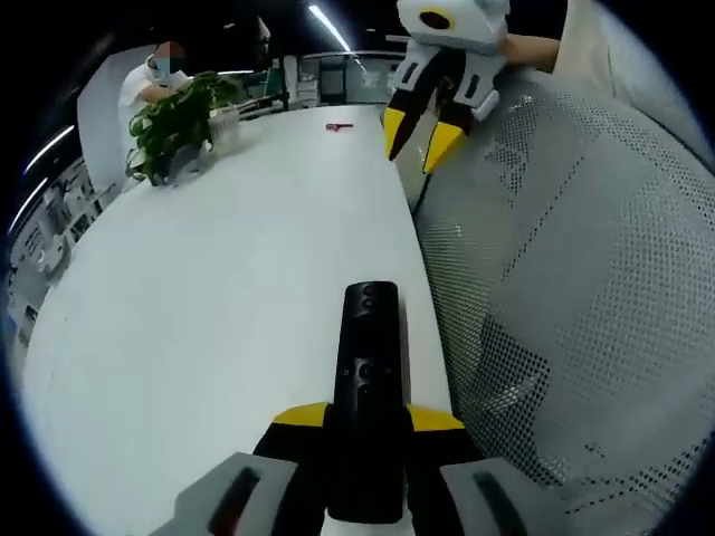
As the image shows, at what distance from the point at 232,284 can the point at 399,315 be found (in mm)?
144

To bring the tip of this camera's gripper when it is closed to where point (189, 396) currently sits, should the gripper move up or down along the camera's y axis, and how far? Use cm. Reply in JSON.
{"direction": "down", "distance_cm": 2.5}

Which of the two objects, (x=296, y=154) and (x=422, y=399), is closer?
(x=422, y=399)

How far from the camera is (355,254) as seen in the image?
0.206m

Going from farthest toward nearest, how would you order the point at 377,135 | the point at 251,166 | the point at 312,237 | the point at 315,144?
the point at 377,135 → the point at 315,144 → the point at 251,166 → the point at 312,237

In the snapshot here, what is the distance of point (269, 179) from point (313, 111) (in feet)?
3.334

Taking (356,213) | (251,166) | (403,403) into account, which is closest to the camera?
(403,403)

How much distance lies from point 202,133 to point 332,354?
64.1cm

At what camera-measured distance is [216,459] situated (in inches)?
3.62

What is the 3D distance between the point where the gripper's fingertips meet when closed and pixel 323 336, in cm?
4.5

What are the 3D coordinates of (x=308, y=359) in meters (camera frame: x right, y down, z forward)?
(-0.039, 0.045, 0.143)

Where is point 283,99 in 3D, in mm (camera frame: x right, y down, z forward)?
(-627, -1366, 1210)

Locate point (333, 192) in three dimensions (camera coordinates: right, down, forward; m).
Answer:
(-0.047, -0.124, 0.285)

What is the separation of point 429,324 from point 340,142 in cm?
48.0

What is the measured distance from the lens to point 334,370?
138 millimetres

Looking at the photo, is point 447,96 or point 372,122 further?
point 372,122

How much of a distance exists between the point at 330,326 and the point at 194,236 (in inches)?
9.03

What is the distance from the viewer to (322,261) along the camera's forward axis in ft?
0.656

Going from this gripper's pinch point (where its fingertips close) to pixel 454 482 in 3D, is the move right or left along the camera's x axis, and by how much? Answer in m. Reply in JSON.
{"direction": "right", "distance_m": 0.025}

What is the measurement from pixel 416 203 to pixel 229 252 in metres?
0.219

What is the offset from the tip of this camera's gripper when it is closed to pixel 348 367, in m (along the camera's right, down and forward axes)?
(-0.010, -0.007, 0.001)

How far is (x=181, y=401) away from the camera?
0.112m

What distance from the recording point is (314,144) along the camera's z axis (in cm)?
45.4

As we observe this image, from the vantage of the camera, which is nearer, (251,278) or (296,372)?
(296,372)

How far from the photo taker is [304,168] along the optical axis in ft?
1.150

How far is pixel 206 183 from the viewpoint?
351 mm

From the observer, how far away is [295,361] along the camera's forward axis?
141 millimetres
